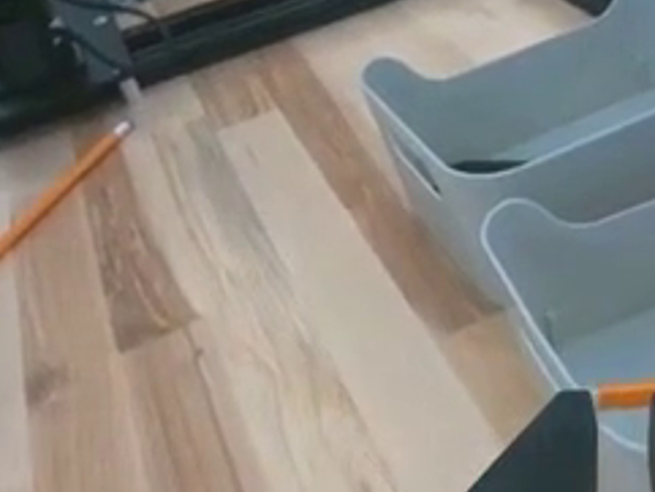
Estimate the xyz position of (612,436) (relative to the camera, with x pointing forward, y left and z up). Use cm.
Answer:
(24.5, -8.2, -5.6)

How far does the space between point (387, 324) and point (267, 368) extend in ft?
0.188

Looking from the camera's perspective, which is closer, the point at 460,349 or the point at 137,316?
the point at 460,349

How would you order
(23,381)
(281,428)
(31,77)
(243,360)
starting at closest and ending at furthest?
(281,428)
(243,360)
(23,381)
(31,77)

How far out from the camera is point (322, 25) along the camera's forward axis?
0.708 meters

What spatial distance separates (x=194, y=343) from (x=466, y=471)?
162mm

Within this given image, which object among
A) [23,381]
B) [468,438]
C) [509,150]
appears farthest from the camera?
[509,150]

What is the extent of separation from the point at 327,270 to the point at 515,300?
0.171 meters

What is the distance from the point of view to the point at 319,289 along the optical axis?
1.486ft

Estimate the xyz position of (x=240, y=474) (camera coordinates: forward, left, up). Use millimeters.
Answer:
(373, 33, -93)

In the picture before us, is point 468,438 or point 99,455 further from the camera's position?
point 99,455

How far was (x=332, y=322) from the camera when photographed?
0.429m

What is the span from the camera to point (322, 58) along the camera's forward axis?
659mm

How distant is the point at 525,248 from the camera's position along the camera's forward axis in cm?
33.2

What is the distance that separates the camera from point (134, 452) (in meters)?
0.401

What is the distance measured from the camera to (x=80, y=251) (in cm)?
54.0

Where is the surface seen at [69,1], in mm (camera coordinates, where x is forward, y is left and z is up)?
(726, 187, 183)

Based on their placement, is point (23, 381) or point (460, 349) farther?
point (23, 381)

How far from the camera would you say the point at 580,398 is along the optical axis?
10.0 cm

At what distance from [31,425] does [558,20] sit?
0.422 meters

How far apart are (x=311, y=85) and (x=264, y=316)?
0.236m

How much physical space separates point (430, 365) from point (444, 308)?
1.43 inches

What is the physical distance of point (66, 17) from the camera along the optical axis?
0.705 metres
